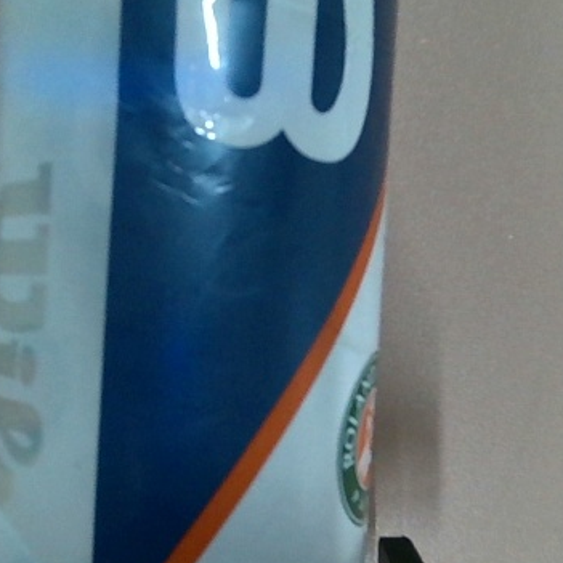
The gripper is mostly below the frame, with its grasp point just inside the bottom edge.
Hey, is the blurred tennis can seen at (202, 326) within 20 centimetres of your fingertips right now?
Yes.
